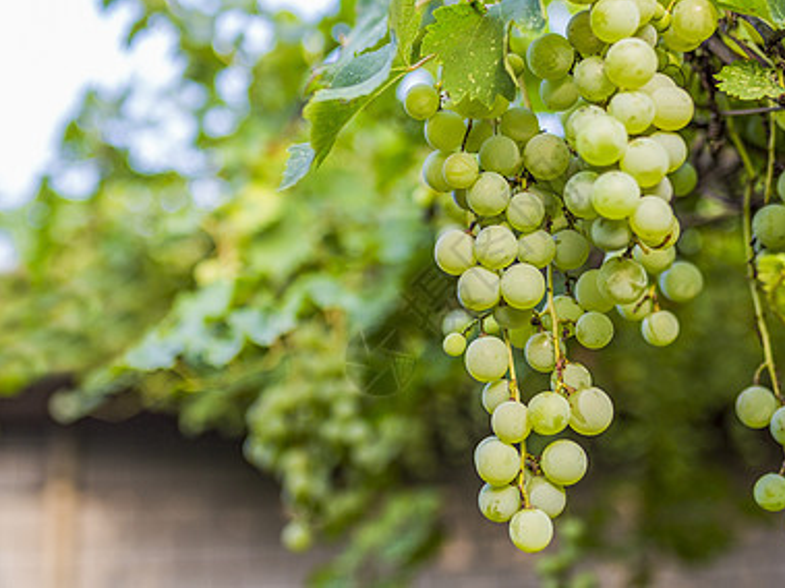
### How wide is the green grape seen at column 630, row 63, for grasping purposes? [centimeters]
Maybe 1.7 centimeters.

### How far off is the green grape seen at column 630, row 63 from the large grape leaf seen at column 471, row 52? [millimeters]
Roughly 62 millimeters in a straight line.

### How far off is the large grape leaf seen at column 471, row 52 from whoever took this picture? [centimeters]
I'd say 41.6 centimeters.

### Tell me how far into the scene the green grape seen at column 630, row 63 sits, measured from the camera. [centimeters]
38.3 centimeters or so.

